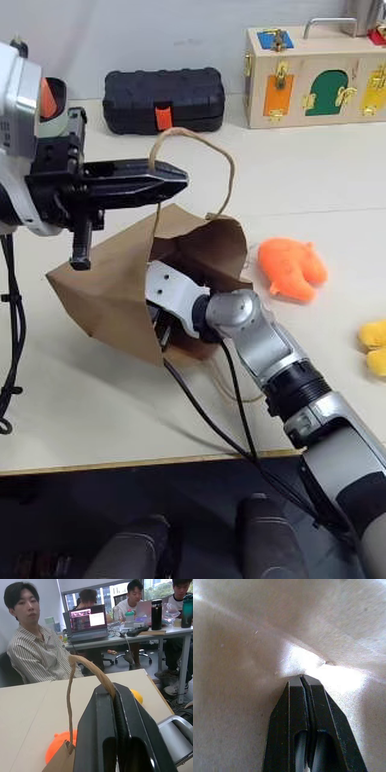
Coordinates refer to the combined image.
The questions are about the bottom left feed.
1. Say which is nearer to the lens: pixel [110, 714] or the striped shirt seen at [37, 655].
Pixel [110, 714]
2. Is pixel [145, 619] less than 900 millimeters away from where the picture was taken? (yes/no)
No
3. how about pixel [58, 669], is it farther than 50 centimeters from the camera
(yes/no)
Yes
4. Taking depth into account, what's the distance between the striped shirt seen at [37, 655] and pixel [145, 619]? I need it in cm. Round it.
97 centimeters
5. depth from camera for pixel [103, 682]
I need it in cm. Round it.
8 centimeters
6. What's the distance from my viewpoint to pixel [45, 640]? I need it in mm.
1037 millimeters
